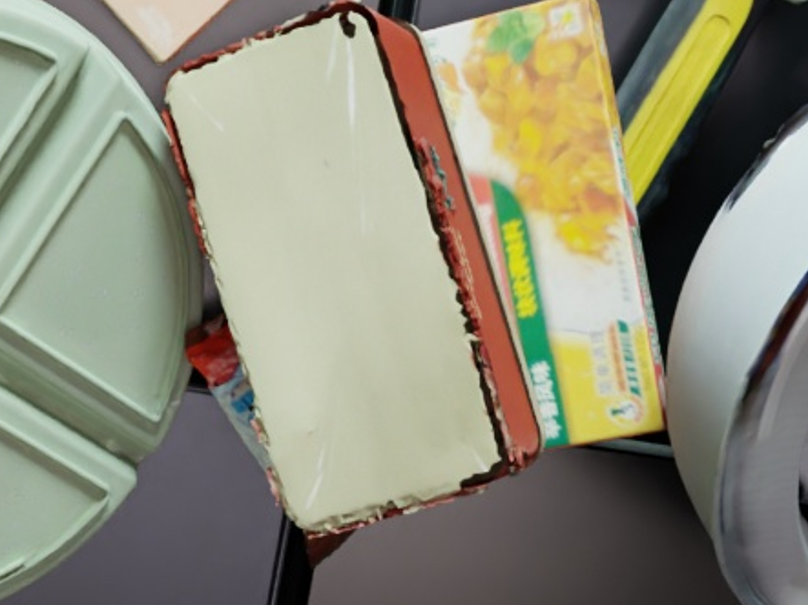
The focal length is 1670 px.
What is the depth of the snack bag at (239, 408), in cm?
62.7
